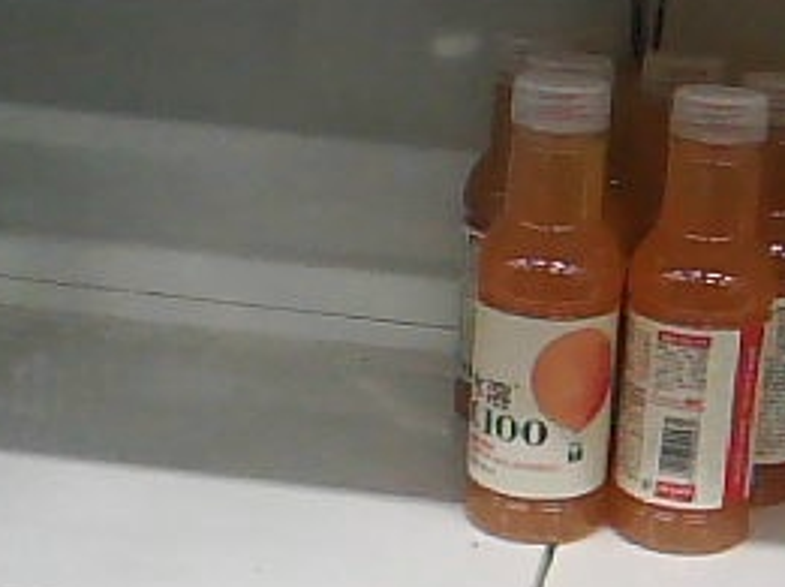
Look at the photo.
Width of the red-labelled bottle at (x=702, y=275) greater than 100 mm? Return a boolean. false
